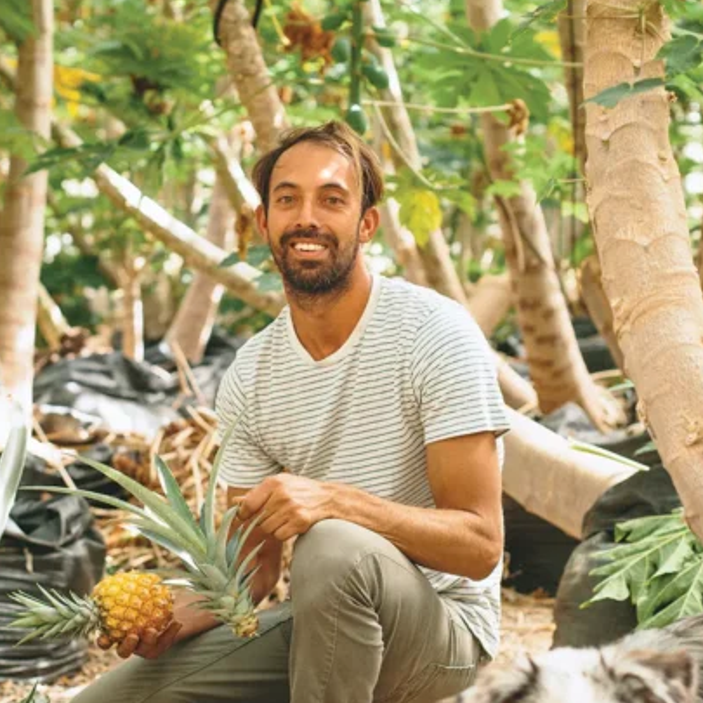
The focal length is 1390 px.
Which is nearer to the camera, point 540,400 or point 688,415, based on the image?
point 688,415

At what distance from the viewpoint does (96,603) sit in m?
2.85

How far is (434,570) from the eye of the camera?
3.00 metres

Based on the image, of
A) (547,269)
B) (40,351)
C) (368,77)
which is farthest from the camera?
(40,351)

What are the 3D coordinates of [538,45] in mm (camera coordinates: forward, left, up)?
(4855, -643, 1050)

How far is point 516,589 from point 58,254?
637 centimetres

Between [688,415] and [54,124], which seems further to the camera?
[54,124]

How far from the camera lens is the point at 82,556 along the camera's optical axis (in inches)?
184

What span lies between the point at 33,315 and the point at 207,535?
12.9 ft

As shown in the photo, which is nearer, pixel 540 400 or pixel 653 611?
pixel 653 611

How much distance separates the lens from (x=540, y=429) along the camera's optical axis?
15.5ft

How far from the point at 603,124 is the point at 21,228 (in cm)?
422

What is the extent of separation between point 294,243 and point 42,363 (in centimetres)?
496

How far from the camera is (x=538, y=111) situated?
4928mm

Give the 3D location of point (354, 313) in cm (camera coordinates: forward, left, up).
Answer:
(319, -1, 9)

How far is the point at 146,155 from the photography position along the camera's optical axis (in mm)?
5054

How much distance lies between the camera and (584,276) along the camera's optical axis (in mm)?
5934

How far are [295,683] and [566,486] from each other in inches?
71.8

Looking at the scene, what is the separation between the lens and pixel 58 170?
19.7ft

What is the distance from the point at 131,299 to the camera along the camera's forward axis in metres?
8.30

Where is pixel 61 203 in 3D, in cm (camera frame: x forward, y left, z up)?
(888, 186, 95)

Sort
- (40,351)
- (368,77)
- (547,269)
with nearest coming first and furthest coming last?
1. (368,77)
2. (547,269)
3. (40,351)

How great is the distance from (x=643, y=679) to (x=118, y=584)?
1.24 meters
